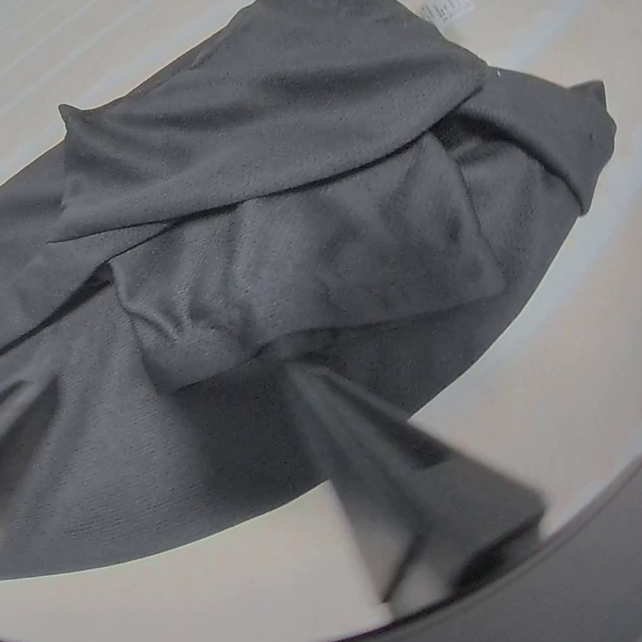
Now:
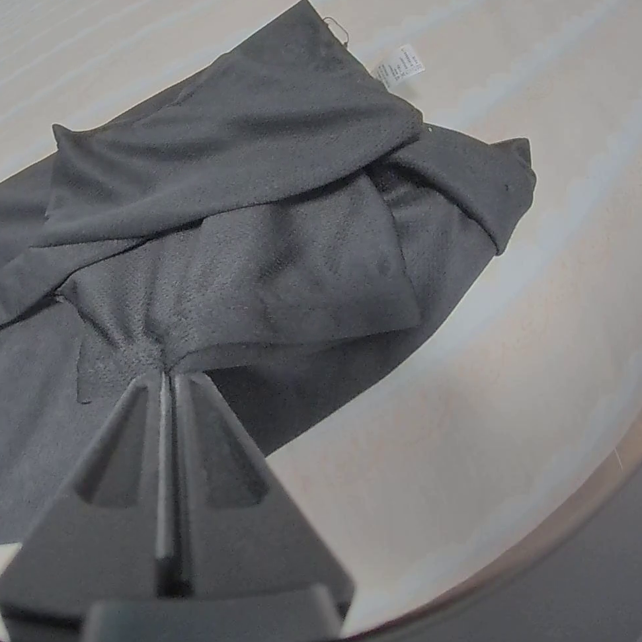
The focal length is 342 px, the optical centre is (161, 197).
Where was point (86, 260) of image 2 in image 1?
[114, 250]
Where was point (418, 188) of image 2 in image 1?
[489, 141]
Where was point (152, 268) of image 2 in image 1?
[195, 253]
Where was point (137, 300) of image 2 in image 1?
[184, 291]
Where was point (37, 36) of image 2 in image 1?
[37, 18]
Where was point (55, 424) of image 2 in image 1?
[99, 442]
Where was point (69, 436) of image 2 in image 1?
[115, 456]
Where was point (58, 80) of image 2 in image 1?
[64, 60]
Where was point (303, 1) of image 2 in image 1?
out of view
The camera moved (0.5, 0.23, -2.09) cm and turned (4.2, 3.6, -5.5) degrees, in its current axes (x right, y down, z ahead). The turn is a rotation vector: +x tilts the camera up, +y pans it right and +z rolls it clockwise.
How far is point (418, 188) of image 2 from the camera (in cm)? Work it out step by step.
In image 1: (489, 141)
Lens distortion: too large to triangulate
Depth ≈ 11.4 cm
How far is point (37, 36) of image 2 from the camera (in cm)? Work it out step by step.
In image 1: (37, 18)
Lens distortion: too large to triangulate
Depth ≈ 40.9 cm
